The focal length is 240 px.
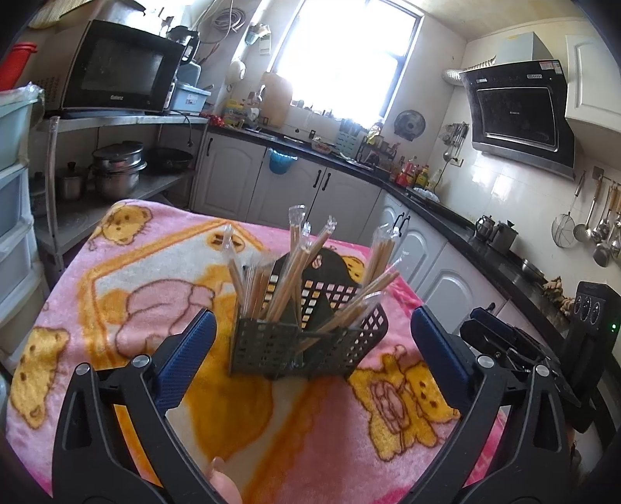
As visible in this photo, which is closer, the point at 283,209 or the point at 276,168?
the point at 276,168

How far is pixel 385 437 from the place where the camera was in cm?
22.9

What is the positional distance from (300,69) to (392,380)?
7.494ft

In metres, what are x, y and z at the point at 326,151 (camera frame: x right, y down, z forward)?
(0.128, -0.751, 1.767)

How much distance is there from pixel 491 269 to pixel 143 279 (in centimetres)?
87.6

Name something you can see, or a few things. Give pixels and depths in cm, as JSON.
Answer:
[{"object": "dark perforated utensil basket", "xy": [272, 349], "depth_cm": 24.8}, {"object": "pink bear blanket", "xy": [155, 270], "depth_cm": 35.3}]

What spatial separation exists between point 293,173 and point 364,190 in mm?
492

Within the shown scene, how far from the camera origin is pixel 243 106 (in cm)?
164.1

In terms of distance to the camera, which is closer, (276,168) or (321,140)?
(276,168)

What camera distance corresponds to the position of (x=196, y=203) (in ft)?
5.111

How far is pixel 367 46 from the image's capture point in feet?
5.290

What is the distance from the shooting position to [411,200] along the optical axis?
113.9 centimetres

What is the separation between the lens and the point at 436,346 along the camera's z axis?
0.079 meters

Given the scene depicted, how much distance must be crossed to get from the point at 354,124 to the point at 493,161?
119.7 centimetres

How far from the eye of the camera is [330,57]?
1.664 metres

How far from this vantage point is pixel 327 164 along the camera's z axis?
149.4 cm

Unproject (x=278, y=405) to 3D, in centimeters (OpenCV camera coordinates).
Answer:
(-3.8, 18.9, 24.0)

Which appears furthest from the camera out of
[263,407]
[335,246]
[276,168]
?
[276,168]
